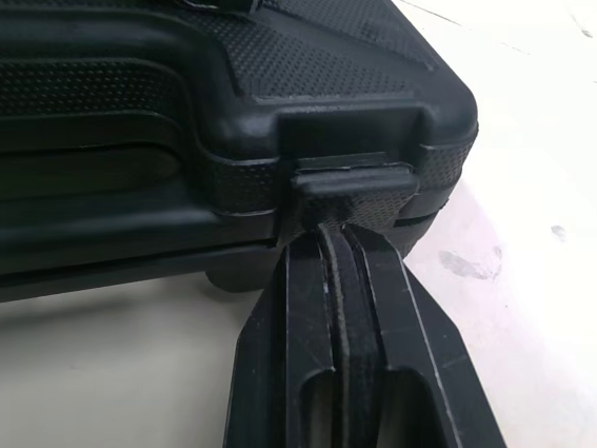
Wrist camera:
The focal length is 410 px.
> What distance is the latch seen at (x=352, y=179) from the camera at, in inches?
3.7in.
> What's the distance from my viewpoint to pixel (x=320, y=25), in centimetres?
10.4cm.
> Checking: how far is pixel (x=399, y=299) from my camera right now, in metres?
0.064m.
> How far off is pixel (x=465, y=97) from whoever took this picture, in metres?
0.101m.
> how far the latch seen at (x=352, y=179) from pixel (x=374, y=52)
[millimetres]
34mm.
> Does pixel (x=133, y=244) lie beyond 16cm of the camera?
No.
